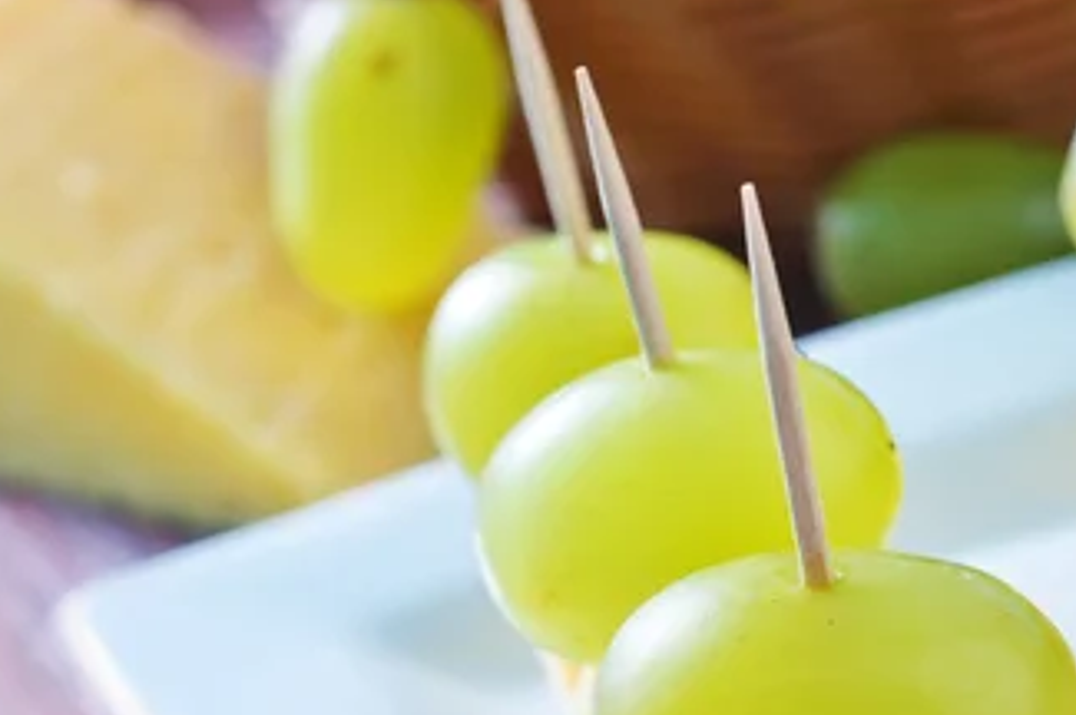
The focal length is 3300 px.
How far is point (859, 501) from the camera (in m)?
0.200
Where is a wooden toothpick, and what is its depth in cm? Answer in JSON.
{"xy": [786, 402], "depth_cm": 17.9}
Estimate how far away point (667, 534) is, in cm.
19.5
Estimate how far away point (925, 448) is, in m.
0.252
